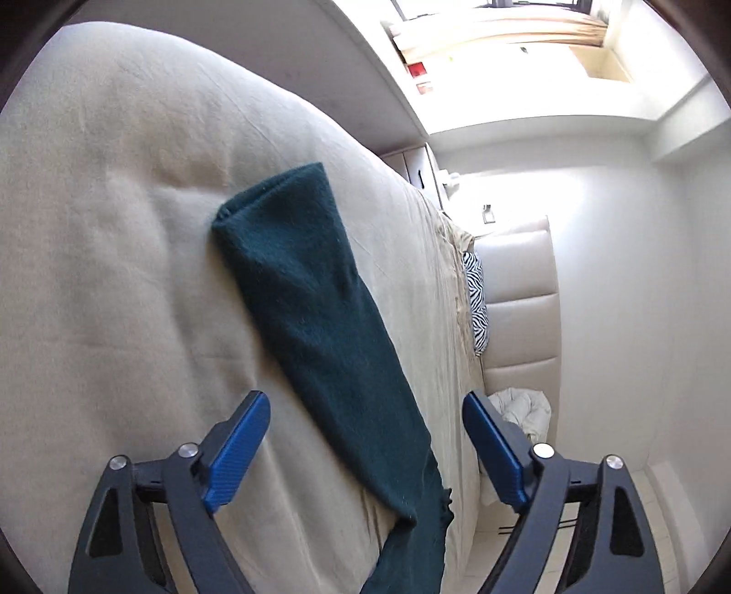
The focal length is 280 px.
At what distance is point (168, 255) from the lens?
0.08m

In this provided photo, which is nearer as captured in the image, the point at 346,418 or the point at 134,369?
the point at 134,369

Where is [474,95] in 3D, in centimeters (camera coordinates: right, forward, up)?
(78.5, 143.5, 158.4)

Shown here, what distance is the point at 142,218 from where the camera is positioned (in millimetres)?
75

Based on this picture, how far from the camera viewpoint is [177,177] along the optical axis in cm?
8.9

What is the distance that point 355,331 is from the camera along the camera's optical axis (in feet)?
0.66

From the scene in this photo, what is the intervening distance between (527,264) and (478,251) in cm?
37.6

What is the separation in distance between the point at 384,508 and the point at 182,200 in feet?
0.94

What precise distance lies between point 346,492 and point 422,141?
1834 mm

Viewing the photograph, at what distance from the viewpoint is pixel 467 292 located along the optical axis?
139.1 cm

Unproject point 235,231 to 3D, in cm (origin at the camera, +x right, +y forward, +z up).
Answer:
(-6.0, 11.6, 3.9)

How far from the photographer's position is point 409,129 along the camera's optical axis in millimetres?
1320

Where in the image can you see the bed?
(114, 229)

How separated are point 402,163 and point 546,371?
69.05 inches

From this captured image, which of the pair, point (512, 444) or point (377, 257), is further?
point (377, 257)

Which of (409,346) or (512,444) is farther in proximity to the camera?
(409,346)

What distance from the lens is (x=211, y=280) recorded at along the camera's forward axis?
0.11 m

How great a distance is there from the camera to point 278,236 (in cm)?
14.2
